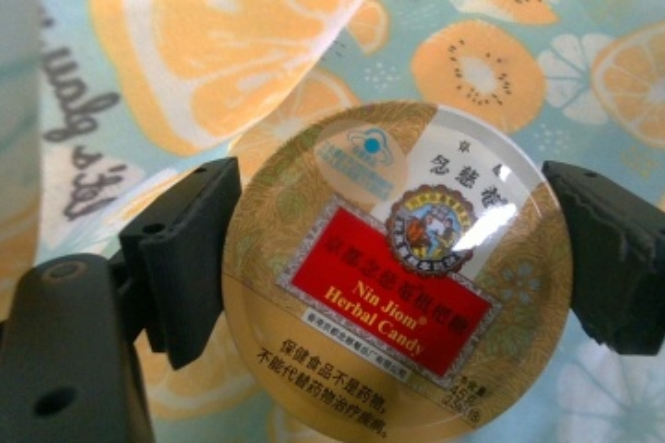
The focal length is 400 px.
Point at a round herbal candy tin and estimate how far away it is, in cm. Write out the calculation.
Pixel: (398, 253)
Opposite edges: (224, 271), (571, 271)
Size in the image = 571 - 224 = 347 px
Actual size ≈ 6.2 cm
Distance from the camera = focal length * actual size / size in the image = 400 * 6.2 / 347 = 7.1 cm
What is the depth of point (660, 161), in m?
0.133
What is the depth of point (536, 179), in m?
0.071
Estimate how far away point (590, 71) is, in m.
0.145
